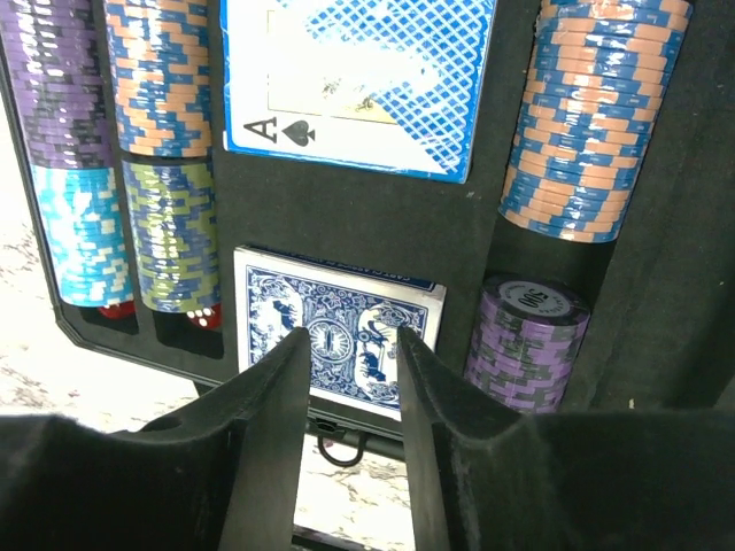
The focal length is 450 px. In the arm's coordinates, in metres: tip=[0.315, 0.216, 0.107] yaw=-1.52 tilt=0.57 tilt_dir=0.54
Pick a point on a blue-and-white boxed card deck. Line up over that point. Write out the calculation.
Blue-and-white boxed card deck: pixel (353, 309)
Where the gripper would land: (380, 299)
Gap right in the image ≈ -0.011 m
Gap up in the image ≈ -0.005 m
Image right, in the arm's axes = (cos(yaw), sin(yaw)) = (cos(-1.52), sin(-1.52)) = (0.051, -0.999)
Image up, in the arm's axes = (-sin(yaw), cos(yaw)) = (0.999, 0.051)
Move = gap right * image right + gap up * image up = -0.011 * (0.051, -0.999) + (-0.005) * (0.999, 0.051) = (-0.006, 0.011) m
New position = tip + move = (0.315, 0.216) + (-0.006, 0.011) = (0.309, 0.227) m
Distance to move = sqrt((-0.006)^2 + 0.011^2) = 0.013 m
Already lined up (within 0.02 m)? 0.013 < 0.02, so yes
